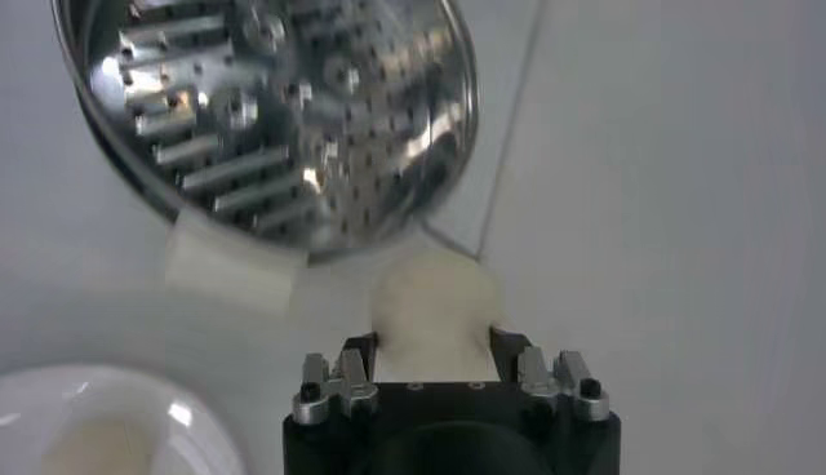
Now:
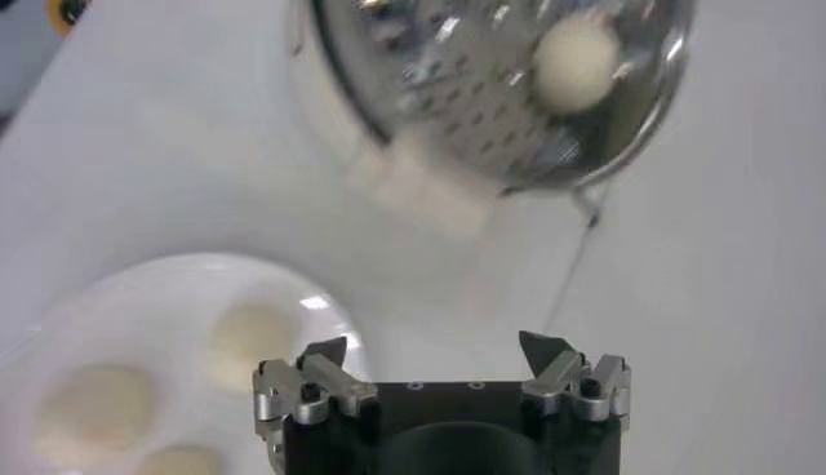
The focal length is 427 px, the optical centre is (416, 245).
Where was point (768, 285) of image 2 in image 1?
[660, 301]
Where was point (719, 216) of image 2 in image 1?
[599, 243]
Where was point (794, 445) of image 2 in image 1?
[724, 453]
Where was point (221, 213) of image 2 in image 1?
[51, 320]
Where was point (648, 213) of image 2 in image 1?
[526, 251]
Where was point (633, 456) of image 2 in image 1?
out of view
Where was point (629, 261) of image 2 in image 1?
[516, 300]
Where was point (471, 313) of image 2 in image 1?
hidden
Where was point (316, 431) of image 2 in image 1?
on the gripper
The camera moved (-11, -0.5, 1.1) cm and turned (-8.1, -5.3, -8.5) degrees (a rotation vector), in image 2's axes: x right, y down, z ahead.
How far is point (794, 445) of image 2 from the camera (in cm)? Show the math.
In image 1: (724, 453)
Lens distortion: small
With the camera's turn undone = (724, 453) rotated by (8.1, 5.3, 8.5) degrees = (734, 439)
Parallax in x = 734 - 794 = -60 px
Pixels from centre = 734 - 416 = 318 px
Depth = (focal length * move right - pixels from centre * move ahead) / parallax = (427 * (-11) - 318 * 1.1) / (-60) = (-4697 - 349.8) / (-60) = -5046.8 / (-60) = 84.1 cm
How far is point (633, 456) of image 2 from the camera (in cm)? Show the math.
In image 1: out of view, so can't triangulate
Depth by eye ≈ 65.9 cm
